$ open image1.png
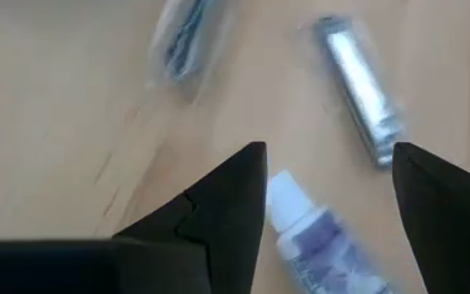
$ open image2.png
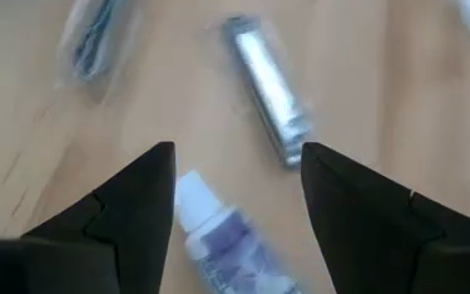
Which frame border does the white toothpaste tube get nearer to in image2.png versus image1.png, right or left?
left
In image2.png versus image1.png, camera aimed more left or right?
right
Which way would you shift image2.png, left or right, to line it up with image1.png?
right
